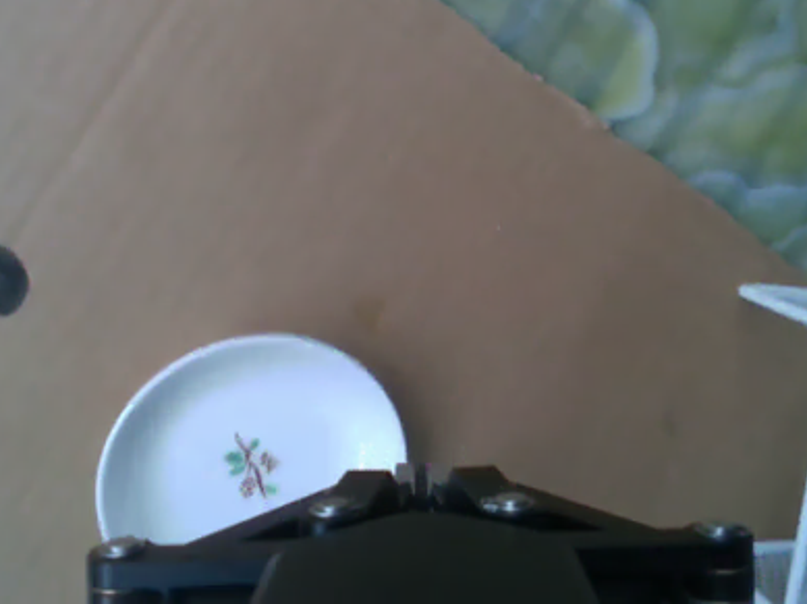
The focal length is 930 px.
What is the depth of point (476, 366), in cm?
34.5
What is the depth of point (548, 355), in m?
0.354
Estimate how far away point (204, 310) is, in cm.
31.2
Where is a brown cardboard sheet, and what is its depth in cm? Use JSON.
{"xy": [113, 75], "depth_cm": 29.1}
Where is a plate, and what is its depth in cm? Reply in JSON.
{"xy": [264, 416], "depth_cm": 31.9}
